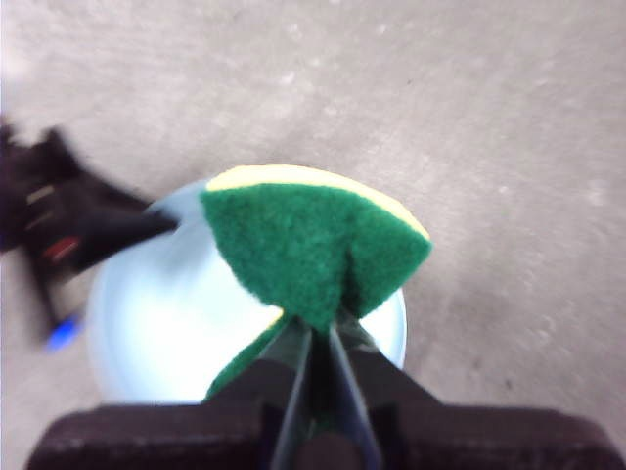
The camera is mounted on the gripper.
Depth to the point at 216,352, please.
33.4 cm
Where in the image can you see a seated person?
I can't find the seated person in this picture.
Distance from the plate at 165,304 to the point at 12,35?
46.4 cm
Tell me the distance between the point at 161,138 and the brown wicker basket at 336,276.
The camera can't see the brown wicker basket from here.
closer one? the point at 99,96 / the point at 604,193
the point at 604,193
